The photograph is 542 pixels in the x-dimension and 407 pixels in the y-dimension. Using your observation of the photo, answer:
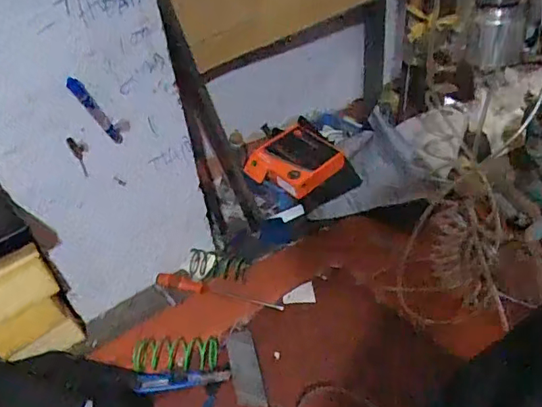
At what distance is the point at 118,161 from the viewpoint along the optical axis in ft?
2.884

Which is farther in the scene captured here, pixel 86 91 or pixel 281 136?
pixel 281 136

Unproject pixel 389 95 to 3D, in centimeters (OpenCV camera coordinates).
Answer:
(33.2, -30.2, 143.7)

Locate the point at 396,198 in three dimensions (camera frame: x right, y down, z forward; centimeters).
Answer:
(28.6, -1.1, 116.9)

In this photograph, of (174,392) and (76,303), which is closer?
(174,392)

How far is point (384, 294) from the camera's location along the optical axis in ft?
3.108

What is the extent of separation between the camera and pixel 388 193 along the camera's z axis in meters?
1.172

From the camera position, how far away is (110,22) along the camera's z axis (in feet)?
2.513

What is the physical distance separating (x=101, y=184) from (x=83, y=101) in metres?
0.153

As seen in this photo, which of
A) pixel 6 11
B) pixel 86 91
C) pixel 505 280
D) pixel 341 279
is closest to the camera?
pixel 6 11

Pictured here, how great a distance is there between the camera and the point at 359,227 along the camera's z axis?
43.96 inches

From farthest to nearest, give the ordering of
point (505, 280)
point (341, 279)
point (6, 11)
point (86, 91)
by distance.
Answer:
point (341, 279) > point (505, 280) > point (86, 91) > point (6, 11)

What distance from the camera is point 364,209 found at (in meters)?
1.178

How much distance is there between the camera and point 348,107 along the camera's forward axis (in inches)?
56.43

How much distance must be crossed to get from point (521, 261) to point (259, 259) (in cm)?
49.5

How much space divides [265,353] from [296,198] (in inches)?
14.34

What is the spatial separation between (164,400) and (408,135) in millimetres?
752

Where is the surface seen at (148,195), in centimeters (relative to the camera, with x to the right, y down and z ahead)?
(-22.8, -1.4, 95.4)

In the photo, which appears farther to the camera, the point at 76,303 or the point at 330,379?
the point at 76,303

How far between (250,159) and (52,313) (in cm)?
51.2

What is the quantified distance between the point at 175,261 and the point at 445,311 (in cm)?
53.0

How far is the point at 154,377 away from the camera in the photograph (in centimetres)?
89.3

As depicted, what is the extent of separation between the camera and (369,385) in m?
0.848
